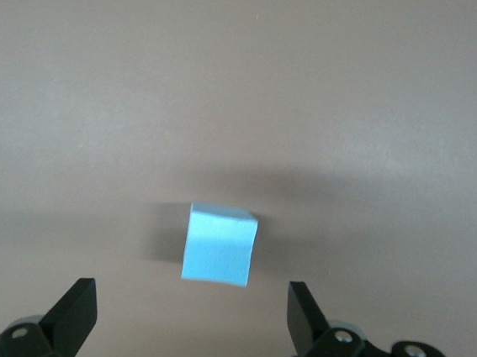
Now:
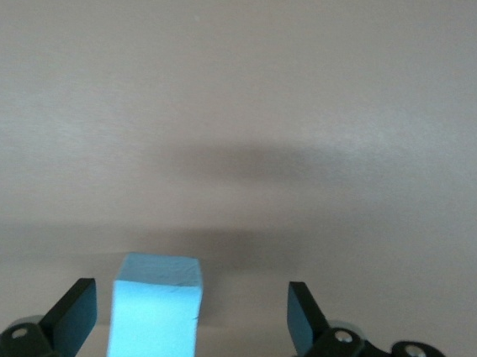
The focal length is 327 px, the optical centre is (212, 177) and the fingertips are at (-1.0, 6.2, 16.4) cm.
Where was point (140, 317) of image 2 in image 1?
[209, 242]
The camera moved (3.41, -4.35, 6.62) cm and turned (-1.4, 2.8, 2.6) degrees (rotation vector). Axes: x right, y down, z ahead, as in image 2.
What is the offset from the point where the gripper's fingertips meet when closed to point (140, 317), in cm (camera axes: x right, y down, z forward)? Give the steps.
Match in image 1: (209, 242)
Lens distortion: small
Corrected for the turn = (209, 242) rotated by (1.4, -2.8, -2.6) degrees = (196, 234)
Disparity in y = 234 - 317 = -83 px
Pixels from centre = 234 - 177 = 57 px
Depth = (focal length × move down - pixels from centre × move ahead) / disparity = (327 × (-4.35) - 57 × 6.62) / (-83) = (-1422.45 - 377.34) / (-83) = -1799.79 / (-83) = 21.7 cm
Right of the camera = (x - centre x) × depth / focal length = (140 - 212) × 21.7 / 327 = -4.8 cm
Down from the camera = (y - centre y) × depth / focal length = (317 - 177) × 21.7 / 327 = 9.3 cm
From the fingertips = (right, down, depth) - fingertips = (-4.8, 9.3, 21.7) - (-1.0, 6.2, 16.4) = (-3.8, 3.1, 5.3) cm
Between the fingers? no
